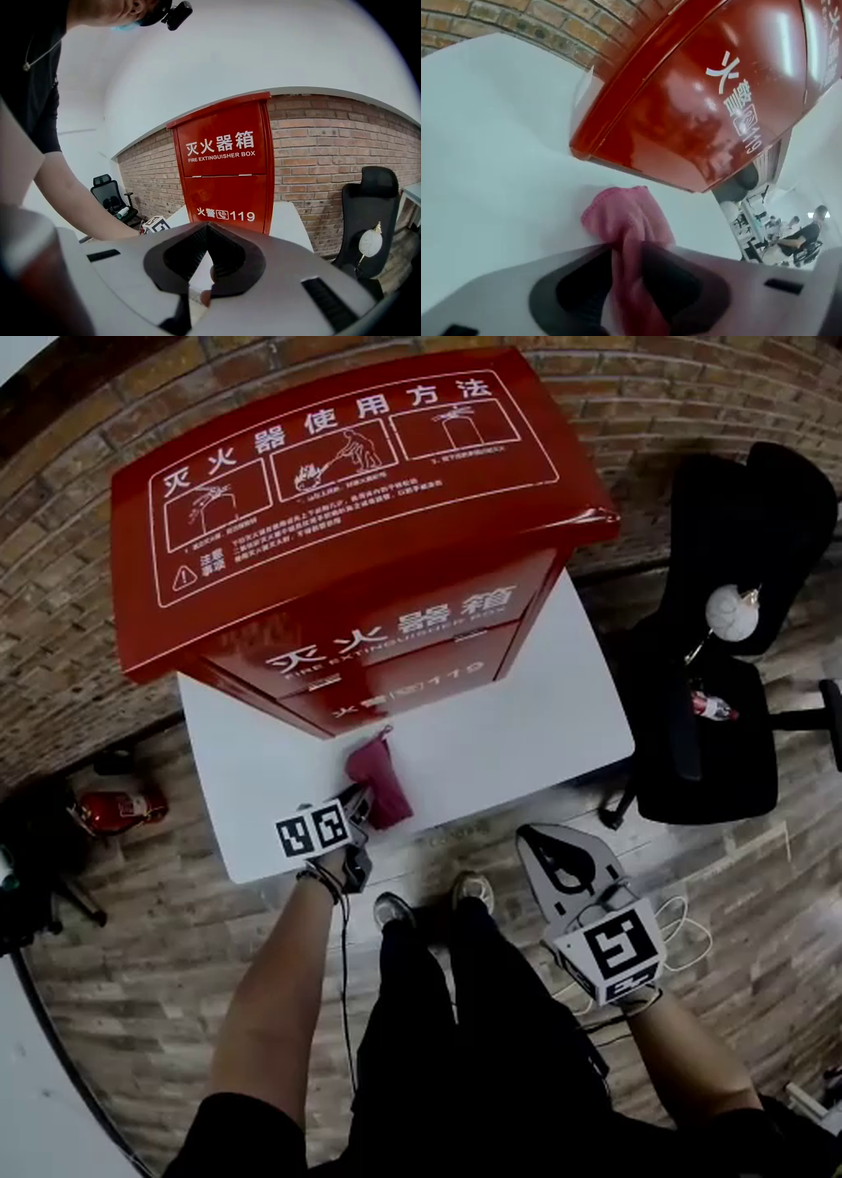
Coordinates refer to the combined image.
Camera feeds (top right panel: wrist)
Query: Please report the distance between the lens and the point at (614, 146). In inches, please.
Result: About 5.6 in.
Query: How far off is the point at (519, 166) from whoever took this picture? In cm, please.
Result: About 10.2 cm.
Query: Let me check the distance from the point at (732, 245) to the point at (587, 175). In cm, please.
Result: About 45.7 cm.
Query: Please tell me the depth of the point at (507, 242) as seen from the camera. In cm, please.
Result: About 6.6 cm.
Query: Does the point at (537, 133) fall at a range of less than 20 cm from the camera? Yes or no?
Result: Yes.
